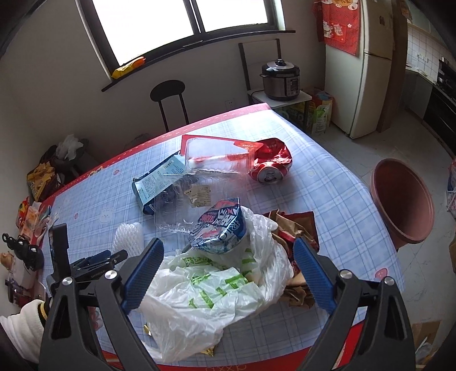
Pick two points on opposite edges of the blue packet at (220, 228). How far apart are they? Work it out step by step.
True size ≈ 7.0 cm
Edge pixels: (196, 248), (241, 212)
Size in pixels = sqrt((241 - 196)^2 + (248 - 212)^2) = 58 px
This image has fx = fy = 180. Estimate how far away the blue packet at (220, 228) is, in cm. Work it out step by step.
Distance from the camera = focal length * true size / size in pixels = 180 * 7.0 / 58 = 21.7 cm
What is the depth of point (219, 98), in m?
1.296
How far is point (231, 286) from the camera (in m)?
0.158
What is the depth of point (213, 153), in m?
0.326
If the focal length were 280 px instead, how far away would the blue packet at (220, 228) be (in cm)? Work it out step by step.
Distance from the camera = focal length * true size / size in pixels = 280 * 7.0 / 58 = 33.8 cm
